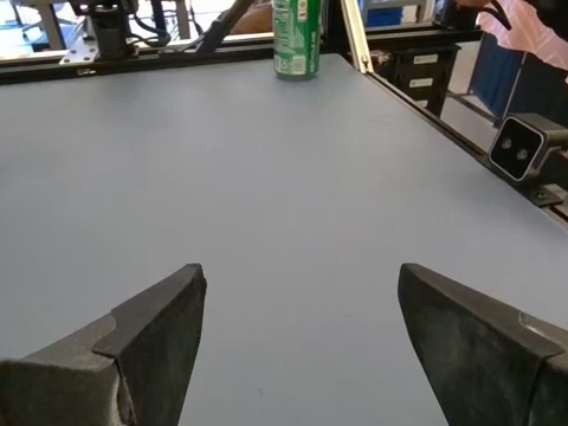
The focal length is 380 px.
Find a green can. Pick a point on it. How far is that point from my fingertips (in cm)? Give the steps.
Where the fingertips would meet: pixel (301, 284), depth ~ 11.0 cm
Green can: pixel (303, 49), depth ~ 52.3 cm
Forward = object depth - fingertip depth = 52.3 - 11.0 = 41.3 cm
Right of the fingertips ~ 4.1 cm
Down from the fingertips ~ -24.9 cm
Distance = sqrt(forward**2 + right**2 + down**2) = sqrt(41.3**2 + 4.1**2 + (-24.9)**2) = 48.4 cm
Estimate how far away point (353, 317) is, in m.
0.23
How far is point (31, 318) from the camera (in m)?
0.23
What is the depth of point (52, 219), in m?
0.31
